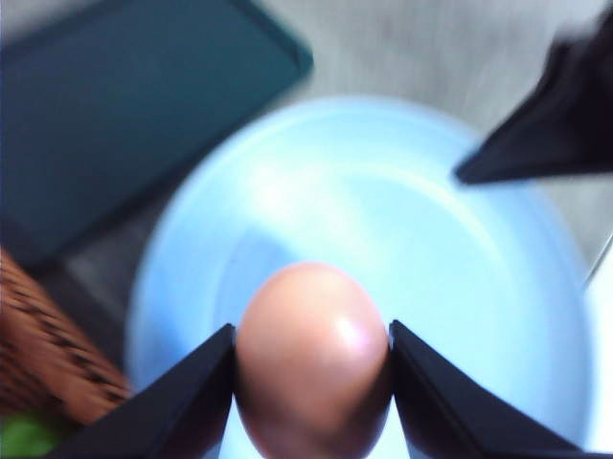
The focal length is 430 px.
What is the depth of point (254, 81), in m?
0.331
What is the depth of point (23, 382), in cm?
23.2
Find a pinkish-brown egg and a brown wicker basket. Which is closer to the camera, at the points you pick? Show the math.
Pinkish-brown egg: pixel (312, 359), depth: about 9.8 cm
Brown wicker basket: pixel (44, 359), depth: about 21.2 cm
Comparison: 9.8 < 21.2
Closer: pinkish-brown egg
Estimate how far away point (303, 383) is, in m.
0.097
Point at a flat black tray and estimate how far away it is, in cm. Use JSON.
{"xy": [124, 105], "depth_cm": 30.7}
